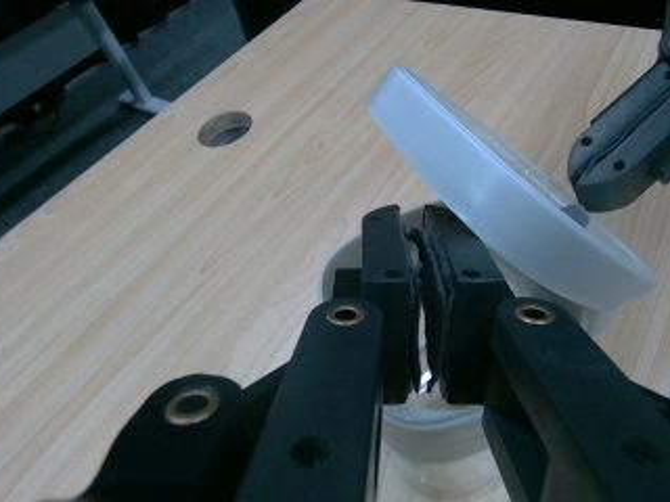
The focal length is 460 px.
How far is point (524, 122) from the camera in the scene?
1.084 ft

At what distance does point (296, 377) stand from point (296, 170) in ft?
1.002

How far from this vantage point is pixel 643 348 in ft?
0.692

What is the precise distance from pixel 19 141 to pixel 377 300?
2.211 metres

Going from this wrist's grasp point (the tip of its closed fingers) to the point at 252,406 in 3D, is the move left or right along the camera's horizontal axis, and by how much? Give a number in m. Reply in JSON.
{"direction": "left", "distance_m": 0.033}

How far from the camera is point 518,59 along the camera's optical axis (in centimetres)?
38.2

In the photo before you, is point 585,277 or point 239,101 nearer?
point 585,277

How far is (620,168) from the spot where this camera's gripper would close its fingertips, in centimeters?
6.8

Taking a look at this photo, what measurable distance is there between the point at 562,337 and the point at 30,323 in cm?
35.0

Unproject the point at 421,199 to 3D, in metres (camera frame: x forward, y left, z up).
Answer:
(0.308, -0.060, 0.035)

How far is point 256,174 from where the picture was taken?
365 mm

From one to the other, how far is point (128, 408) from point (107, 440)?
0.018 m

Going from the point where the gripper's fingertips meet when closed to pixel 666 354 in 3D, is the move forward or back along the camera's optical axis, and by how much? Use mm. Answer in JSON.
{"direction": "forward", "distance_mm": 96}

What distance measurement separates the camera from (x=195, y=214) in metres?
0.352

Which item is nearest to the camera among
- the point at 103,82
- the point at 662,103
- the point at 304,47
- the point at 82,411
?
the point at 662,103

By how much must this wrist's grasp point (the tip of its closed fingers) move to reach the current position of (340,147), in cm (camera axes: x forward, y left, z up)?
(25.2, 1.6, 8.4)

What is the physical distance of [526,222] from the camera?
0.087 meters

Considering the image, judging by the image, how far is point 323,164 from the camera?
354mm

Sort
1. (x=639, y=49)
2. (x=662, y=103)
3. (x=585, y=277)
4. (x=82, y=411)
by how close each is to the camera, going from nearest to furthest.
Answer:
(x=585, y=277)
(x=662, y=103)
(x=82, y=411)
(x=639, y=49)

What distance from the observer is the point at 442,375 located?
83 millimetres

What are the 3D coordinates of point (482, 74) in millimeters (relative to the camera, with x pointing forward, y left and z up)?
(379, -127, 152)

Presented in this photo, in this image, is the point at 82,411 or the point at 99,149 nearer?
the point at 82,411

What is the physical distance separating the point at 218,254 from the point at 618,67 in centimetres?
34.4

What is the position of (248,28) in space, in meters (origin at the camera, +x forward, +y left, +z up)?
(1.304, 0.241, 0.628)

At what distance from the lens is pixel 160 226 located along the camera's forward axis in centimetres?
35.2

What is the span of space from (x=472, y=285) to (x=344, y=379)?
1.21 inches

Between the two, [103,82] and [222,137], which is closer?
[222,137]
